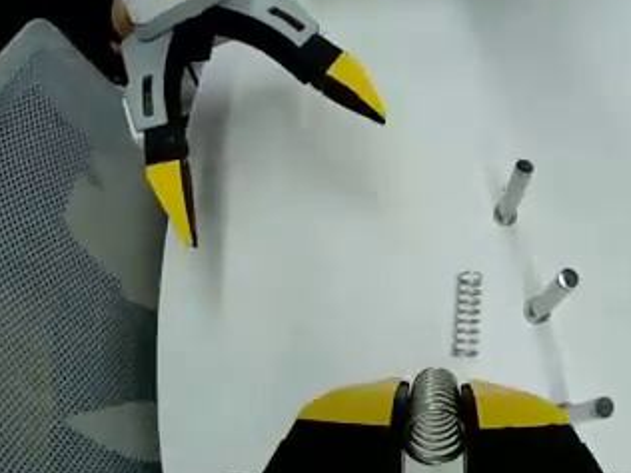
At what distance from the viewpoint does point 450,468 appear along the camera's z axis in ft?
0.67

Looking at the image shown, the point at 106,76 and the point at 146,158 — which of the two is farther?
the point at 106,76

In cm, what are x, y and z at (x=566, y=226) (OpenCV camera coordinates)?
(17.3, -0.5, 25.7)

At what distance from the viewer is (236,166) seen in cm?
33.1

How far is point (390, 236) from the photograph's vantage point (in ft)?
0.92

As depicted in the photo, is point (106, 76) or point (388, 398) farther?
point (106, 76)

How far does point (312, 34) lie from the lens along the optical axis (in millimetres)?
240

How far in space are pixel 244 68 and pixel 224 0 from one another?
0.16 m

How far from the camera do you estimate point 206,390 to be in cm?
25.2

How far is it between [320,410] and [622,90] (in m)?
0.40

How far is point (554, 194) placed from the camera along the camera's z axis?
0.889 ft

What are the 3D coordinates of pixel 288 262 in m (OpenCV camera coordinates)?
(-0.018, 0.017, 0.284)

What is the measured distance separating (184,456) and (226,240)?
0.15m

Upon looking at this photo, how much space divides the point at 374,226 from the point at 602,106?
238mm

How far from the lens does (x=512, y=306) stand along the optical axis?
0.790 feet

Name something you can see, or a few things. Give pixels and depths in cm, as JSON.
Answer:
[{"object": "spring", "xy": [438, 424], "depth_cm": 10.4}]

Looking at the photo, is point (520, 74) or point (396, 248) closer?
point (396, 248)

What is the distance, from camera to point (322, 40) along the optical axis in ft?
0.79
